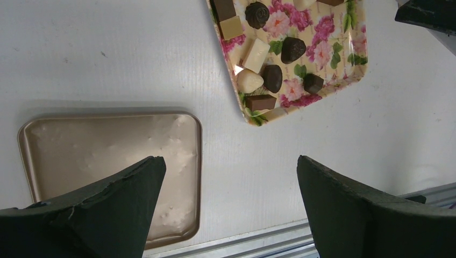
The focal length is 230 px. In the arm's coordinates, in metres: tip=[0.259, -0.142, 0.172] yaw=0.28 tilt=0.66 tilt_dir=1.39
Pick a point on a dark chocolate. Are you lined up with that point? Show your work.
Dark chocolate: at (272, 75)
Going straight down, the gripper lands at: (189, 112)
Error right in the picture ≈ 0.102 m
Error up in the picture ≈ 0.044 m
Picture right, in the arm's axes = (cos(yaw), sin(yaw)) = (cos(0.28), sin(0.28)) = (0.961, 0.276)
Picture up, in the arm's axes = (-sin(yaw), cos(yaw)) = (-0.276, 0.961)
Move = error right × picture right + error up × picture up = 0.102 × (0.961, 0.276) + 0.044 × (-0.276, 0.961) = (0.086, 0.070) m
New position = tip + move = (0.259, -0.142) + (0.086, 0.070) = (0.345, -0.072) m
Distance to move = √(0.086² + 0.070²) = 0.111 m
Lined up (within 0.02 m)? 0.111 ≥ 0.02, so no
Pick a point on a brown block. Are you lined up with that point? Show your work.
Brown block: at (230, 25)
Going straight down, the gripper lands at: (189, 112)
Error right in the picture ≈ 0.047 m
Error up in the picture ≈ 0.099 m
Picture right, in the arm's axes = (cos(yaw), sin(yaw)) = (cos(0.28), sin(0.28)) = (0.961, 0.276)
Picture up, in the arm's axes = (-sin(yaw), cos(yaw)) = (-0.276, 0.961)
Move = error right × picture right + error up × picture up = 0.047 × (0.961, 0.276) + 0.099 × (-0.276, 0.961) = (0.018, 0.108) m
New position = tip + move = (0.259, -0.142) + (0.018, 0.108) = (0.277, -0.034) m
Distance to move = √(0.018² + 0.108²) = 0.109 m
Lined up (within 0.02 m)? 0.109 ≥ 0.02, so no
